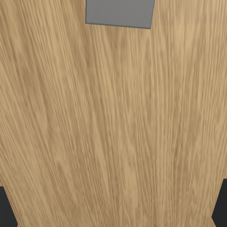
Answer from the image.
The surface at [165, 7] appears at a camera distance of 15 centimetres.
The range from the camera to the block at pixel [120, 13] is 14 centimetres.
From where the picture was taken, the surface at [122, 34] is about 15 centimetres away.
The surface at [109, 198] is at a depth of 23 centimetres.
Along the camera's viewing axis, the surface at [108, 72] is 17 centimetres out.
From the lens, the surface at [54, 24] is about 15 centimetres away.
